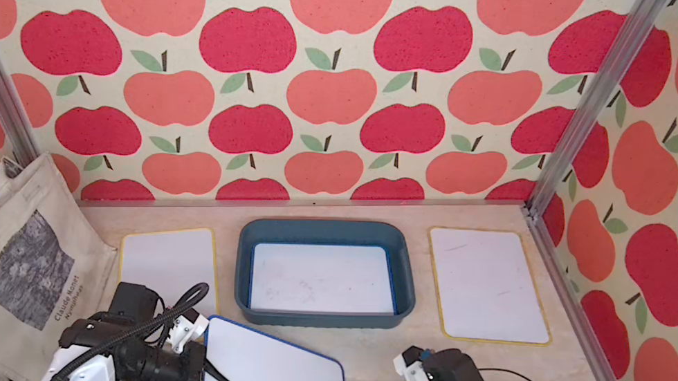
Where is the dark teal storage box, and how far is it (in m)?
(391, 233), 1.086 m
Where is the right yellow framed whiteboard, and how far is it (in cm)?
(487, 290), 106.8 cm
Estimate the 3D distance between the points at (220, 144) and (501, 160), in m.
0.66
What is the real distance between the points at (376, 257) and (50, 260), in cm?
66.6
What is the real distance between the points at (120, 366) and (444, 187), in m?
0.94
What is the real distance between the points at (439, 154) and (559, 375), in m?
0.53
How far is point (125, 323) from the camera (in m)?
0.67
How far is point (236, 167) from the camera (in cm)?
120.4
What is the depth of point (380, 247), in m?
1.13
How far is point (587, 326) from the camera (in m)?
1.07
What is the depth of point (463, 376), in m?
0.66
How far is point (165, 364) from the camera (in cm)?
69.4
